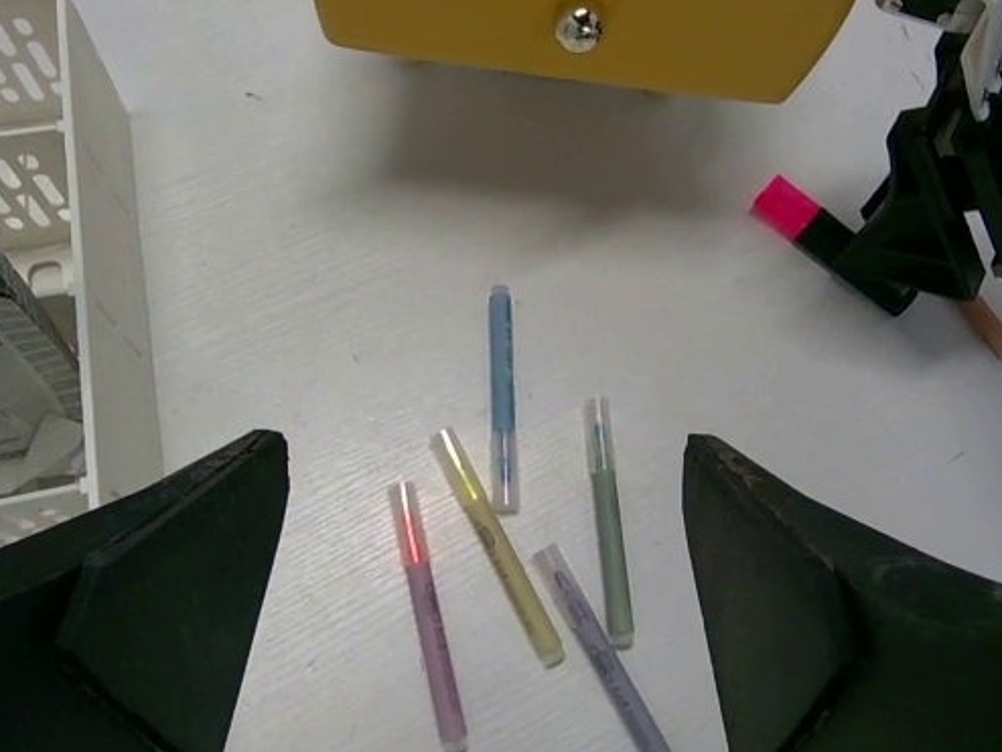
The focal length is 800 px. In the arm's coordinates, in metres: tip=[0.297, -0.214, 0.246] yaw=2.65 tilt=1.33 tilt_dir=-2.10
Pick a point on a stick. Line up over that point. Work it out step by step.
Stick: pixel (986, 329)
Spot straight below the gripper: (428, 615)
Error right in the picture ≈ 0.310 m
Error up in the picture ≈ 0.161 m
Picture right, in the arm's axes = (cos(yaw), sin(yaw)) = (cos(2.65), sin(2.65)) = (-0.882, 0.472)
Picture up, in the arm's axes = (-sin(yaw), cos(yaw)) = (-0.472, -0.882)
Move = error right · picture right + error up · picture up = 0.310 · (-0.882, 0.472) + 0.161 · (-0.472, -0.882) = (-0.349, 0.004) m
New position = tip + move = (0.297, -0.214) + (-0.349, 0.004) = (-0.052, -0.210) m
Distance to move = √((-0.349)² + 0.004²) = 0.349 m
Lined up already (within 0.02 m)? 0.349 ≥ 0.02, so no
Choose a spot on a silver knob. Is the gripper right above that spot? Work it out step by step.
Silver knob: pixel (579, 23)
Spot straight below the gripper: (428, 615)
Error right in the picture ≈ 0.045 m
Error up in the picture ≈ 0.215 m
Picture right, in the arm's axes = (cos(yaw), sin(yaw)) = (cos(2.65), sin(2.65)) = (-0.882, 0.472)
Picture up, in the arm's axes = (-sin(yaw), cos(yaw)) = (-0.472, -0.882)
Move = error right · picture right + error up · picture up = 0.045 · (-0.882, 0.472) + 0.215 · (-0.472, -0.882) = (-0.141, -0.168) m
New position = tip + move = (0.297, -0.214) + (-0.141, -0.168) = (0.156, -0.382) m
Distance to move = √((-0.141)² + (-0.168)²) = 0.219 m
Lined up (within 0.02 m)? 0.219 ≥ 0.02, so no
